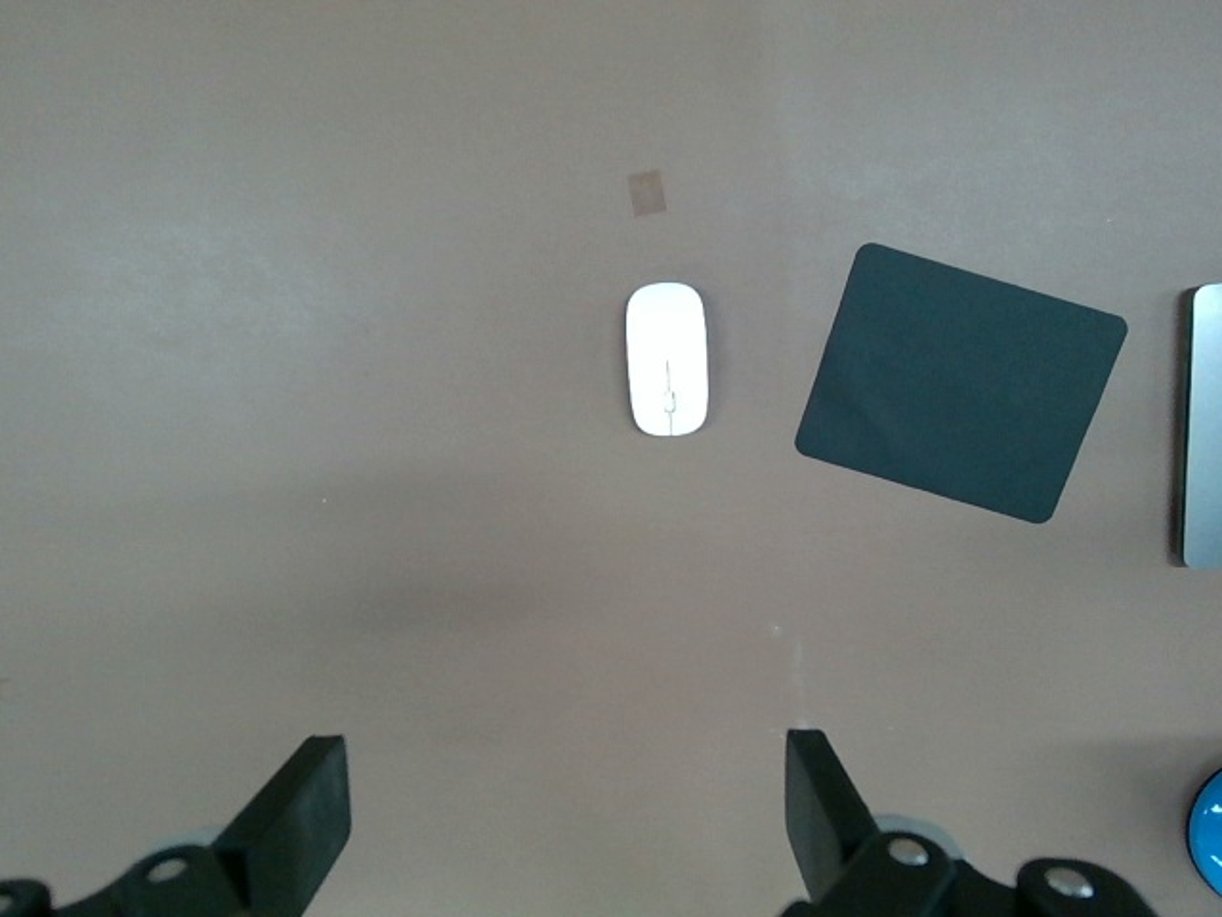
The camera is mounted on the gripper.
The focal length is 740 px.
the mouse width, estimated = 0.056 metres
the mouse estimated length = 0.111 metres
